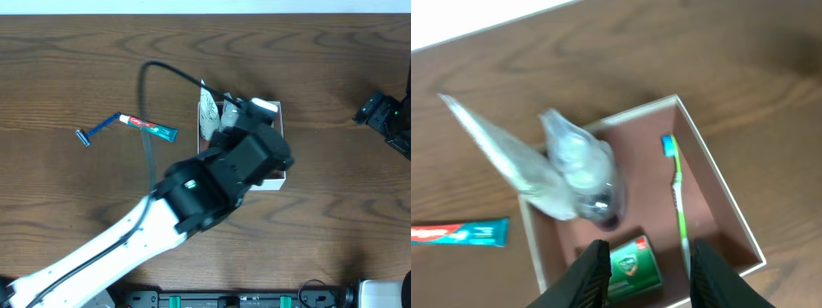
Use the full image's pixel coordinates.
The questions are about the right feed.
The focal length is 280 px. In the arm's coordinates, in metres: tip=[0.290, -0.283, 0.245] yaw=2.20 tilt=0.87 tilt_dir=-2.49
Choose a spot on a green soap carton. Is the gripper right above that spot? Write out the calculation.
Green soap carton: pixel (636, 265)
Spot straight below the gripper: (644, 270)
Error right in the picture ≈ -0.008 m
Error up in the picture ≈ 0.004 m
Picture right, in the arm's axes = (cos(yaw), sin(yaw)) = (cos(2.20), sin(2.20)) = (-0.589, 0.808)
Picture up, in the arm's axes = (-sin(yaw), cos(yaw)) = (-0.808, -0.589)
Move = error right · picture right + error up · picture up = -0.008 · (-0.589, 0.808) + 0.004 · (-0.808, -0.589) = (0.001, -0.009) m
Goal = tip + move = (0.290, -0.283) + (0.001, -0.009) = (0.291, -0.292) m
Distance to move = √(0.001² + (-0.009)²) = 0.009 m
Lined up (within 0.02 m)? 0.009 < 0.02, so yes
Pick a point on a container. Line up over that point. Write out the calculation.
Container: pixel (642, 163)
Spot straight below the gripper: (644, 270)
Error right in the picture ≈ -0.004 m
Error up in the picture ≈ 0.135 m
Picture right, in the arm's axes = (cos(yaw), sin(yaw)) = (cos(2.20), sin(2.20)) = (-0.589, 0.808)
Picture up, in the arm's axes = (-sin(yaw), cos(yaw)) = (-0.808, -0.589)
Move = error right · picture right + error up · picture up = -0.004 · (-0.589, 0.808) + 0.135 · (-0.808, -0.589) = (-0.107, -0.083) m
Goal = tip + move = (0.290, -0.283) + (-0.107, -0.083) = (0.183, -0.366) m
Distance to move = √((-0.107)² + (-0.083)²) = 0.135 m
Lined up to begin with (within 0.02 m)? 0.135 ≥ 0.02, so no
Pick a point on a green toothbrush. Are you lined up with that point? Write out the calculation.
Green toothbrush: pixel (679, 205)
Spot straight below the gripper: (644, 270)
Error right in the picture ≈ 0.043 m
Error up in the picture ≈ 0.076 m
Picture right, in the arm's axes = (cos(yaw), sin(yaw)) = (cos(2.20), sin(2.20)) = (-0.589, 0.808)
Picture up, in the arm's axes = (-sin(yaw), cos(yaw)) = (-0.808, -0.589)
Move = error right · picture right + error up · picture up = 0.043 · (-0.589, 0.808) + 0.076 · (-0.808, -0.589) = (-0.087, -0.010) m
Goal = tip + move = (0.290, -0.283) + (-0.087, -0.010) = (0.203, -0.293) m
Distance to move = √((-0.087)² + (-0.010)²) = 0.088 m
Lined up (within 0.02 m)? 0.088 ≥ 0.02, so no
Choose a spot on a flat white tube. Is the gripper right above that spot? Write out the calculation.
Flat white tube: pixel (495, 149)
Spot straight below the gripper: (644, 270)
Error right in the picture ≈ -0.096 m
Error up in the picture ≈ 0.066 m
Picture right, in the arm's axes = (cos(yaw), sin(yaw)) = (cos(2.20), sin(2.20)) = (-0.589, 0.808)
Picture up, in the arm's axes = (-sin(yaw), cos(yaw)) = (-0.808, -0.589)
Move = error right · picture right + error up · picture up = -0.096 · (-0.589, 0.808) + 0.066 · (-0.808, -0.589) = (0.003, -0.116) m
Goal = tip + move = (0.290, -0.283) + (0.003, -0.116) = (0.293, -0.399) m
Distance to move = √(0.003² + (-0.116)²) = 0.116 m
Lined up (within 0.02 m)? 0.116 ≥ 0.02, so no
